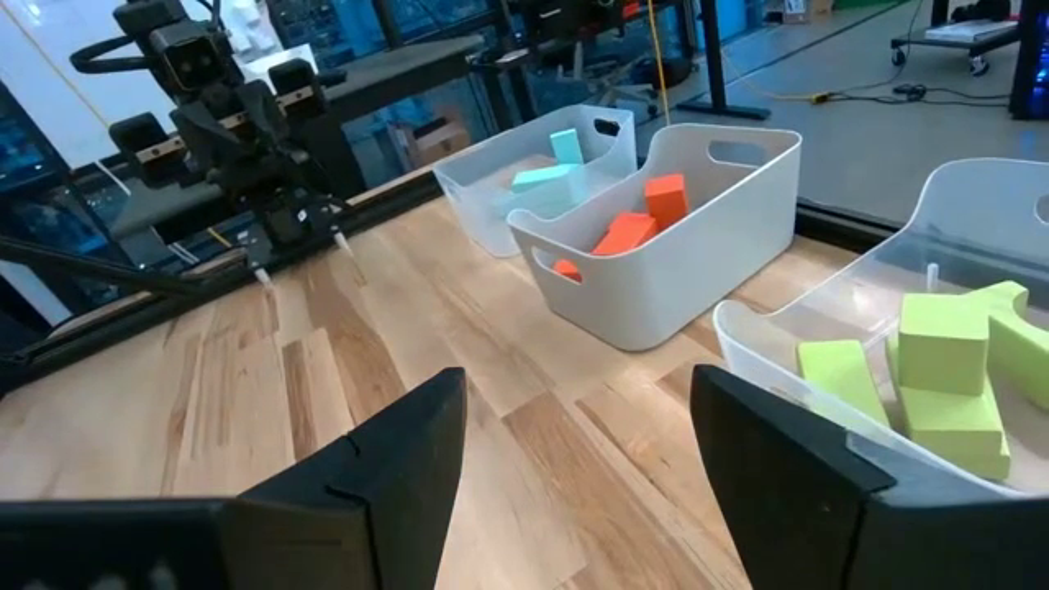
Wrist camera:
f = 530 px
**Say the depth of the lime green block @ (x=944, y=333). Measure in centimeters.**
Roughly 21.6 cm.

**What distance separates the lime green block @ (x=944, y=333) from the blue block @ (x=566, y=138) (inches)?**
18.2 in or so.

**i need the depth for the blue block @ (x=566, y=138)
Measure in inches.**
I'd say 24.1 in.

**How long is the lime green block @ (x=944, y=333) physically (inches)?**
Estimated 1.7 in.

